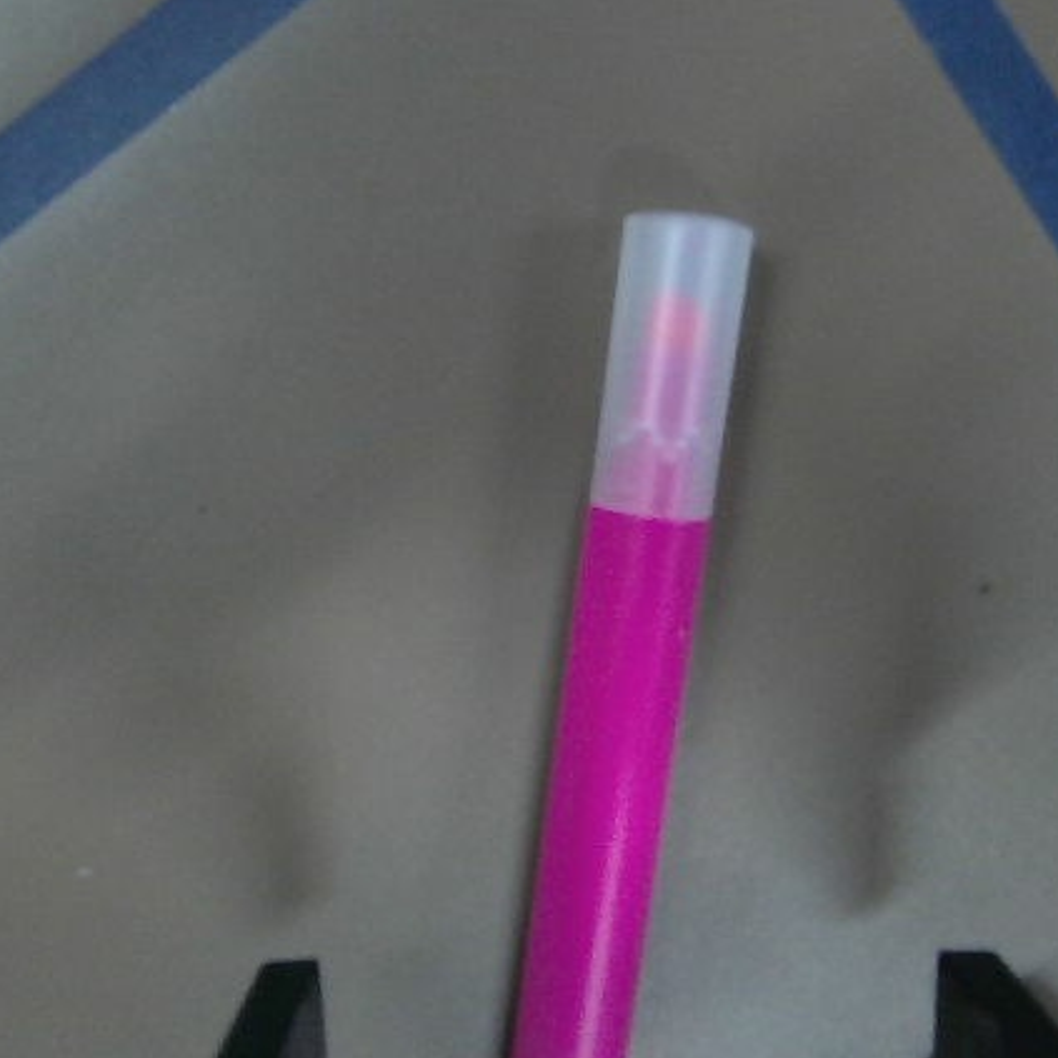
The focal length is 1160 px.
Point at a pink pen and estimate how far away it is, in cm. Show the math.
Pixel: (686, 263)
Opposite edges: (563, 690), (680, 706)
Apparent span = sqrt((680 - 563)^2 + (706 - 690)^2) = 118 px
True span: about 1.5 cm
Depth = focal length * true span / apparent span = 1160 * 1.5 / 118 = 14.7 cm
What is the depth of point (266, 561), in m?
0.153
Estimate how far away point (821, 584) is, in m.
0.155
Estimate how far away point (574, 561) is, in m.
0.154
